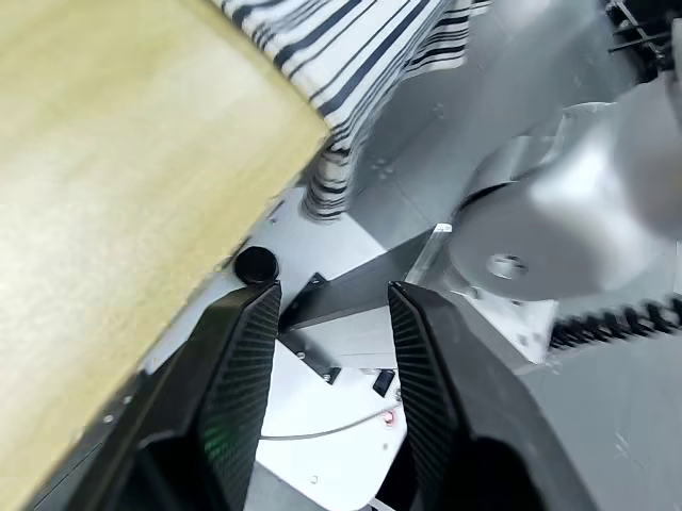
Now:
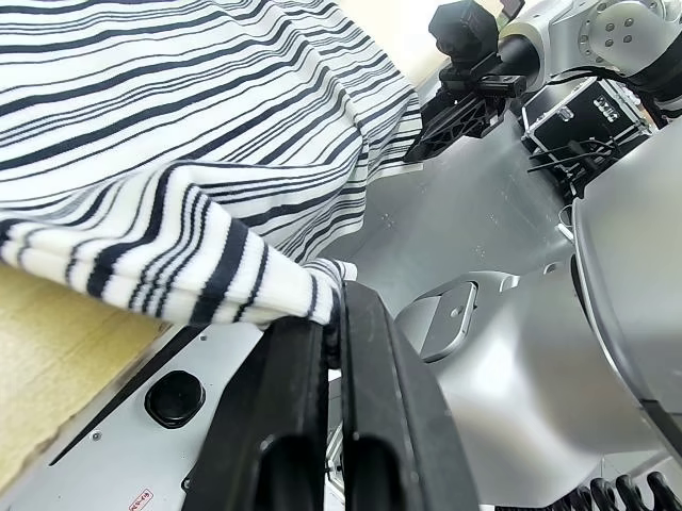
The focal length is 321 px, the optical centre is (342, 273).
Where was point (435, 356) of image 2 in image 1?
[527, 171]
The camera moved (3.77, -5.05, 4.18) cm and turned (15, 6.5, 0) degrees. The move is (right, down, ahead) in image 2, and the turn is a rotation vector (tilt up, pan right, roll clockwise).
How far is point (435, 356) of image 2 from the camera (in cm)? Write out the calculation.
In image 1: (527, 171)
Lens distortion: small
Without the rotation = (527, 171) rotated by (-15, -6.5, 0) degrees = (474, 261)
Disparity in y = 261 − 356 = -95 px
Pixels from centre = 261 − 273 = -12 px
Depth = (focal length × move down − pixels from centre × move ahead) ÷ disparity = (321 × (-5.05) − (-12) × 4.18) ÷ (-95) = (-1621.05 − (-50.16)) ÷ (-95) = -1570.89 ÷ (-95) = 16.5 cm
